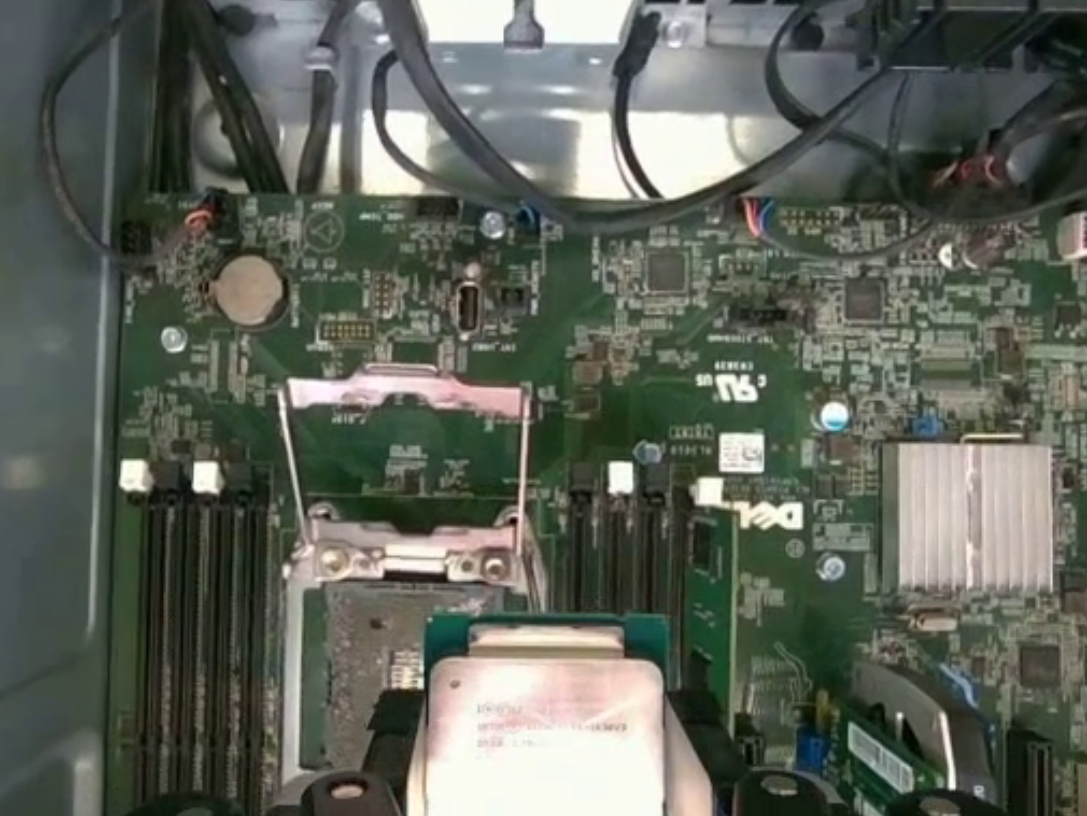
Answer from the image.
Query: Length of the straight line joining the heatsink seen at (965, 504) and the green circuit board seen at (698, 352)? (in inches)
Result: 3.3
Query: Distance of the heatsink seen at (965, 504) from the lens? (in inches)
Result: 9.3
Query: How much is the width of the heatsink seen at (965, 504)? (in inches)
Result: 1.8
